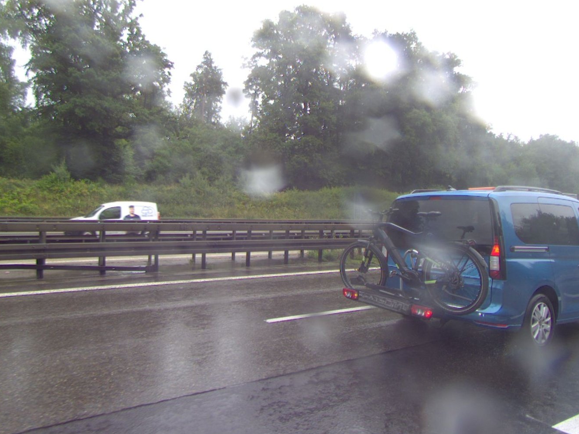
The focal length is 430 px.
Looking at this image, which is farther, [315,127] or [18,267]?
[315,127]

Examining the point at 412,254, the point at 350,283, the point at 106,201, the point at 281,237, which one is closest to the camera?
the point at 412,254

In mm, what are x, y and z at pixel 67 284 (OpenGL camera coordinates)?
(-4222, -1240, -7785)

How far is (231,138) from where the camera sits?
55343 mm

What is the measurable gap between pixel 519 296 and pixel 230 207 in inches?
1448

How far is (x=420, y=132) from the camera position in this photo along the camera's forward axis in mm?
68388

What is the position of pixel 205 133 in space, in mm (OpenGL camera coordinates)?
(-11191, 10719, -55975)

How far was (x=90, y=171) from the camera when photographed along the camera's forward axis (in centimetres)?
4170

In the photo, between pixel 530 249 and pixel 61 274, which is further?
pixel 61 274

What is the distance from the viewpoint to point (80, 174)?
135 feet

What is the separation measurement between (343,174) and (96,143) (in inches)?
1291

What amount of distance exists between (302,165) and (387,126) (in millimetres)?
12851

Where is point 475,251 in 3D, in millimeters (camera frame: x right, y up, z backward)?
(1758, -309, -4317)

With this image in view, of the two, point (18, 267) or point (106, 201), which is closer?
point (18, 267)

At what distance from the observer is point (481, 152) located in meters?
82.5

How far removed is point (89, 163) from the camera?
137ft

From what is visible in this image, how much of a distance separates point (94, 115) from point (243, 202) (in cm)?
1629

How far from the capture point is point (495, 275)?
15.5 feet

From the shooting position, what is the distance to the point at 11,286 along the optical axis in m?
8.13

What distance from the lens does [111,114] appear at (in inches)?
1642

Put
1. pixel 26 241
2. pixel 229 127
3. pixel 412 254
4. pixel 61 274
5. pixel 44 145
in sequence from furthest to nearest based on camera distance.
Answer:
pixel 229 127
pixel 44 145
pixel 61 274
pixel 26 241
pixel 412 254

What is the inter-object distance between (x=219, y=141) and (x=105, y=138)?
13947 mm

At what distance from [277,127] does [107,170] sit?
21.5 meters
